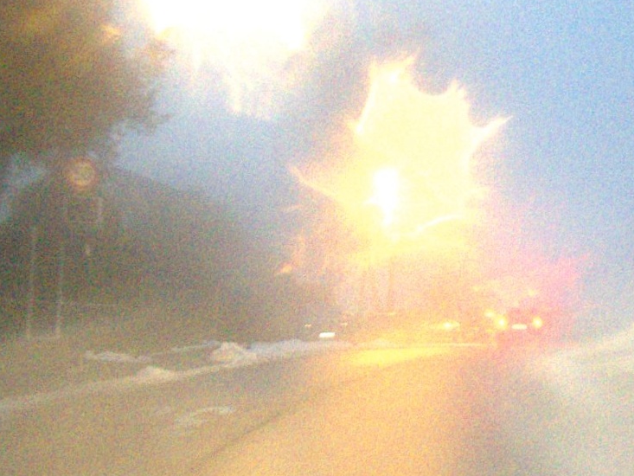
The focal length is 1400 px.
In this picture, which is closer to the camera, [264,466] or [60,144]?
[264,466]

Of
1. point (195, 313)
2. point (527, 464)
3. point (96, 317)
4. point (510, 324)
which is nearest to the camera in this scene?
point (527, 464)

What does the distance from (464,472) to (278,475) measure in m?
1.54

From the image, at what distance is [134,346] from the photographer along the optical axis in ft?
107

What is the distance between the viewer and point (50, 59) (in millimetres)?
25847

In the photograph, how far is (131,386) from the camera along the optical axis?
2203cm

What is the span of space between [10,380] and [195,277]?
82.4 feet

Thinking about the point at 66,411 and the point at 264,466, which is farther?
the point at 66,411

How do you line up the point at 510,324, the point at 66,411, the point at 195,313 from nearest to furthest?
the point at 66,411 < the point at 195,313 < the point at 510,324

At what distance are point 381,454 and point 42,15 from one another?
15.0 meters

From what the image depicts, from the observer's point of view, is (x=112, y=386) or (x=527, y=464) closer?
(x=527, y=464)

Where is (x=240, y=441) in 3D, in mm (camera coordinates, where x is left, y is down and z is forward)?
(769, 1967, 14201)

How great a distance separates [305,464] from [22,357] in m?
12.3

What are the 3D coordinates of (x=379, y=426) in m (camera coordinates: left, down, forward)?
(-0.70, 2.02, 15.67)

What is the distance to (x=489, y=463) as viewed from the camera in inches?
475

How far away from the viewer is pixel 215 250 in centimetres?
4611

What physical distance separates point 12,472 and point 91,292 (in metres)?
21.3

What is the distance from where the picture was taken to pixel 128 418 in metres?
16.2

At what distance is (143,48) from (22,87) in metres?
10.7

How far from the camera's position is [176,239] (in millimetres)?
47362

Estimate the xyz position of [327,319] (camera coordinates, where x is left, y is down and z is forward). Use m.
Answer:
(-0.39, 2.82, 50.34)

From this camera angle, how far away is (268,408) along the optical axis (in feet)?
60.1

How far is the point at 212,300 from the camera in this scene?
46731 mm
